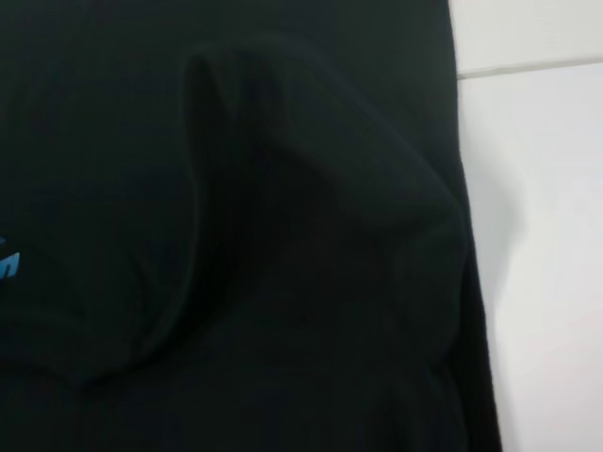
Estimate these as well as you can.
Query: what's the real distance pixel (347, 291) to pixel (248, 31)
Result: roughly 185 millimetres
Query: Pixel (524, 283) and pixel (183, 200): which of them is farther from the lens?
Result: pixel (183, 200)
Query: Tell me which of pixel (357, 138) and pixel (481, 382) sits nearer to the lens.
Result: pixel (481, 382)
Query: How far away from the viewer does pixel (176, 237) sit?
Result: roughly 288 millimetres
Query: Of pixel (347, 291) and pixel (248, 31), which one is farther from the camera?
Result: pixel (248, 31)
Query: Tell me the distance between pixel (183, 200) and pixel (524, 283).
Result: roughly 171 millimetres
